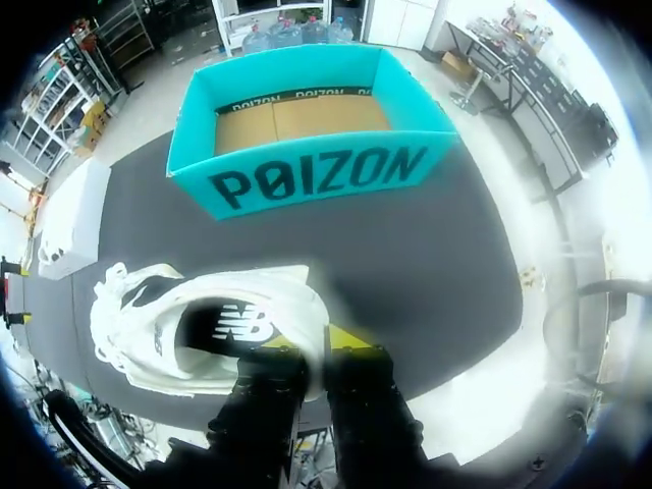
Q1. Looking at this photo, is the spot at (280, 196) or the spot at (484, 181) farther from where the picture was taken?
A1. The spot at (484, 181).

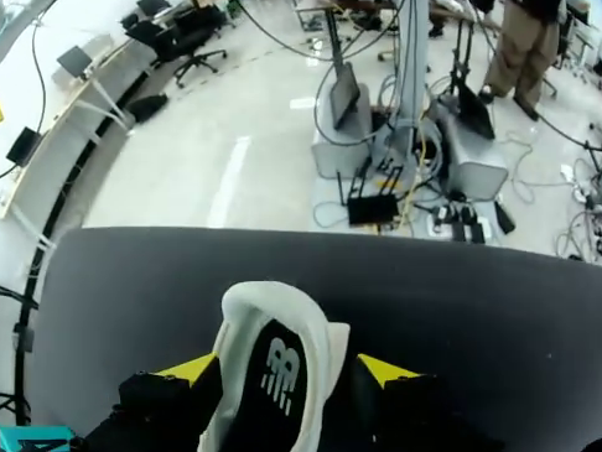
Q2. Looking at this photo, is the spot at (419, 104) or the shoe at (270, 406) farther from where the picture was taken?
A2. The spot at (419, 104).

